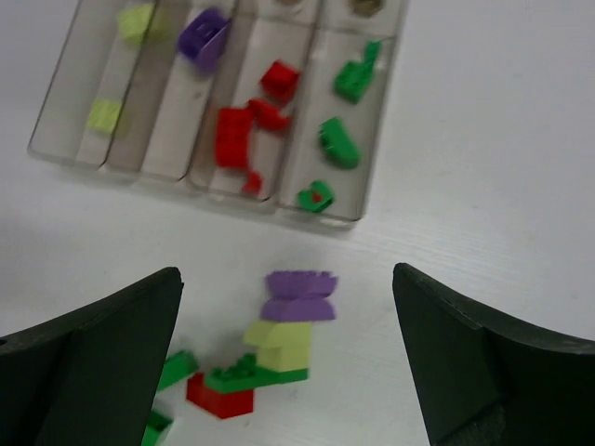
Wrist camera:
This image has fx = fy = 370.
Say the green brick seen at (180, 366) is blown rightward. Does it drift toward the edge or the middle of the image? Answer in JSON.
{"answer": "the middle"}
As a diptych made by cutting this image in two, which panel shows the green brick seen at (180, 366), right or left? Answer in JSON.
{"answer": "left"}
